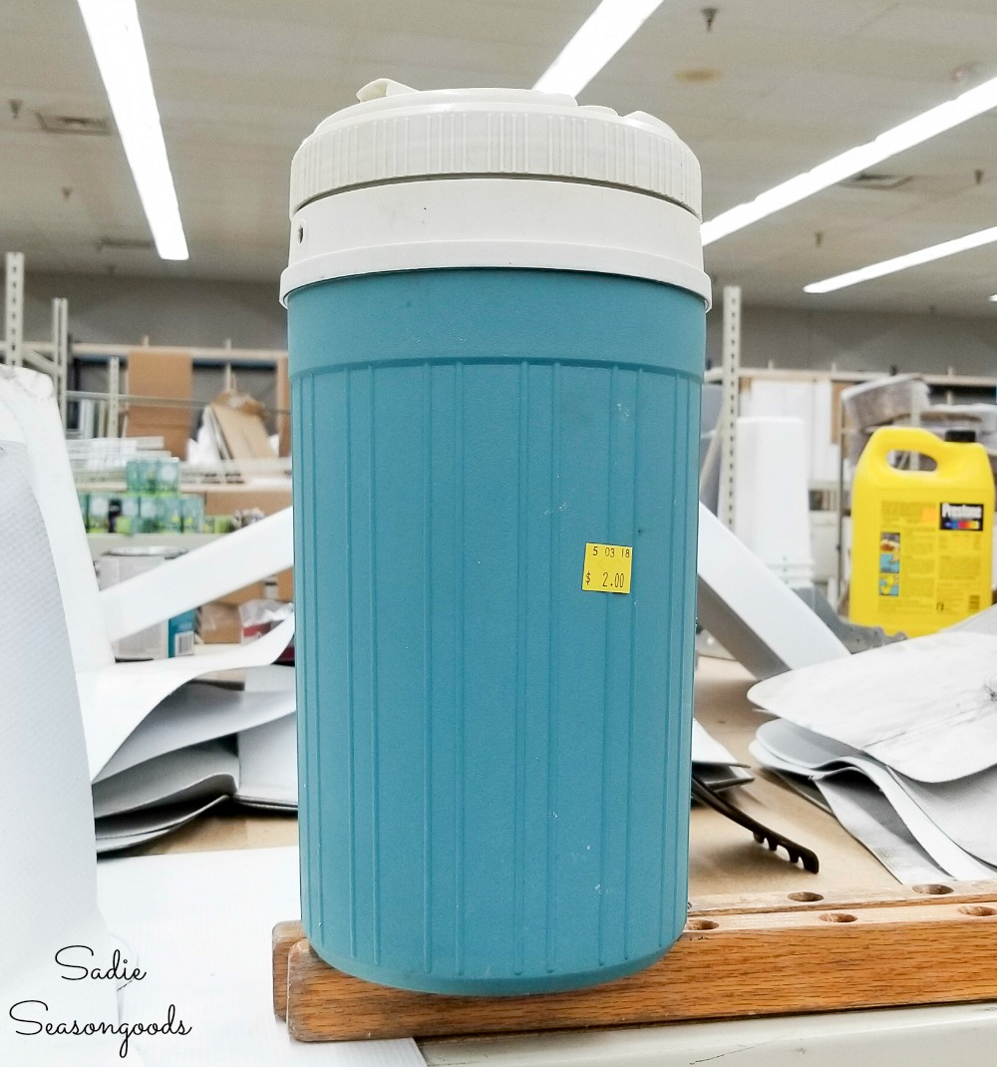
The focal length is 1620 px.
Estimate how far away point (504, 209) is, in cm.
58.4
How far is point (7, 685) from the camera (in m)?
0.64
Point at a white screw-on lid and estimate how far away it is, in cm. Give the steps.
Position in the image: (490, 142)
Endpoints: (307, 139), (691, 152)
Span in pixels = sqrt((691 - 307)^2 + (152 - 139)^2) = 384 px
Actual span ≈ 14.0 cm
Distance = focal length * actual span / span in pixels = 1620 * 14.0 / 384 = 59.1 cm
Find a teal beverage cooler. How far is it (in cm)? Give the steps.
Position in the image: (493, 535)
Endpoints: (493, 94), (493, 990)
Span in pixels = 990 - 94 = 896 px
Actual span ≈ 32.7 cm
Distance = focal length * actual span / span in pixels = 1620 * 32.7 / 896 = 59.1 cm
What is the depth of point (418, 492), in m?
0.59
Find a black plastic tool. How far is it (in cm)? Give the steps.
Position in the image: (755, 827)
Endpoints: (692, 786), (819, 869)
Span in pixels = sqrt((819 - 692)^2 + (869 - 786)^2) = 152 px
Actual span ≈ 6.9 cm
Distance = focal length * actual span / span in pixels = 1620 * 6.9 / 152 = 73.5 cm
